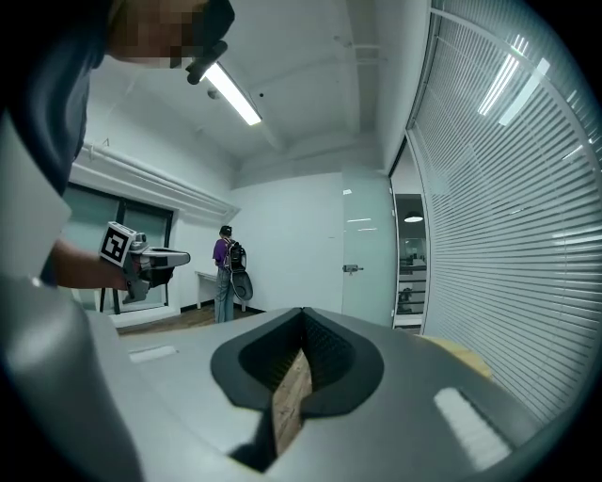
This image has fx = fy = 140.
Operator: The surface at 276,146 — depth (metres)? No need to be exact.
Robot: 2.3
Operator: Do you have the backpack in sight?
Robot: Yes.
Operator: What distance separates the surface at 264,236 from the surface at 403,200 (metres)? No need to be exact.
Robot: 2.7
